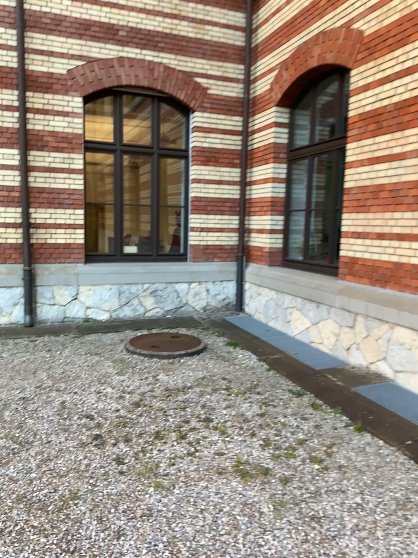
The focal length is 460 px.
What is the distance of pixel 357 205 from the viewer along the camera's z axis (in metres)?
4.96

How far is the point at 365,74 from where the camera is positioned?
15.6 feet

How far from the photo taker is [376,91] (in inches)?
183

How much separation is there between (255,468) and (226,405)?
967 mm

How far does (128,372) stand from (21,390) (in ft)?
3.26

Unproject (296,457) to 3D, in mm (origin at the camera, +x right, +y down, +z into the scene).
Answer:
(584, 1226, 3039)

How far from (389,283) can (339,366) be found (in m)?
0.99

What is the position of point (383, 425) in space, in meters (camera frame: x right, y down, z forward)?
(1.34, 1.17, 3.51)

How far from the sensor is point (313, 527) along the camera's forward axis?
2363 millimetres

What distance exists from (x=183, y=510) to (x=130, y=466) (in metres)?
0.54

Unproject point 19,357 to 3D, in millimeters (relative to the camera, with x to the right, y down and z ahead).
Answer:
(-2043, 916, 4961)

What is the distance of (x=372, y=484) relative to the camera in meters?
2.77

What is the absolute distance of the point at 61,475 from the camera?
2752mm

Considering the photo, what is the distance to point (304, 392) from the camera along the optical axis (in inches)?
165

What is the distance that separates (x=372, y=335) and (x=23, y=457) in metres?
3.50

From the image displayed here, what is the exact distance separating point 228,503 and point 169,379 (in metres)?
1.95

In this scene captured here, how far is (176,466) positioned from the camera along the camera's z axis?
9.45 ft

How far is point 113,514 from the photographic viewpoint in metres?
2.41
